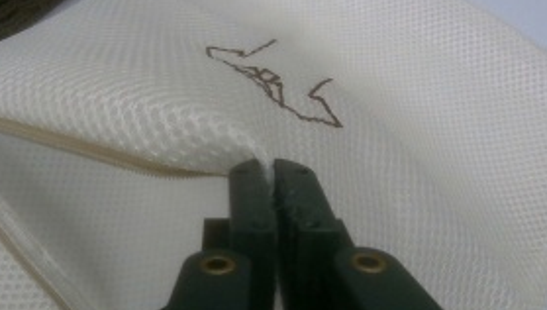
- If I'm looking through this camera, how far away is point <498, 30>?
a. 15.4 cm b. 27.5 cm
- b
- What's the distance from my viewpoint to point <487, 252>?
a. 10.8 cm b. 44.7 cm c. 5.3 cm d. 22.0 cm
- d
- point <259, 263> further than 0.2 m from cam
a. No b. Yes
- a
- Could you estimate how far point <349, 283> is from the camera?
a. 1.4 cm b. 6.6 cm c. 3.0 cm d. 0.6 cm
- b
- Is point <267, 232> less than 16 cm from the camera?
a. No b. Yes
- b
